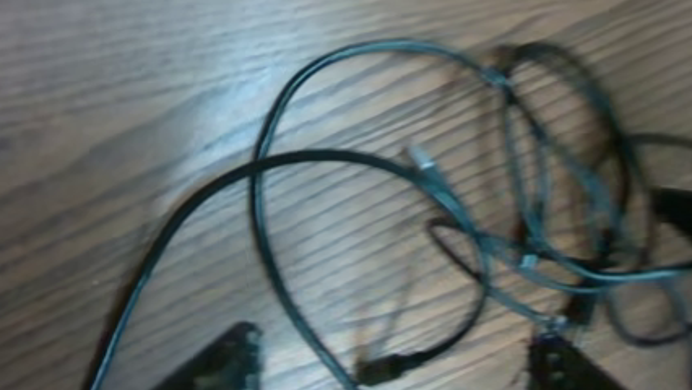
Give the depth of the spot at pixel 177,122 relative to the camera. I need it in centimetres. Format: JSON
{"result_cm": 23}
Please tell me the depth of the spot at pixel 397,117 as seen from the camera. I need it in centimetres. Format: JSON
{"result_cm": 26}
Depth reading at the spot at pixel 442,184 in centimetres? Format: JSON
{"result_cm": 27}
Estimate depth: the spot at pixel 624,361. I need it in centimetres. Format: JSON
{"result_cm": 31}
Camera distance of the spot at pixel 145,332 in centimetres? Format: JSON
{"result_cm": 23}
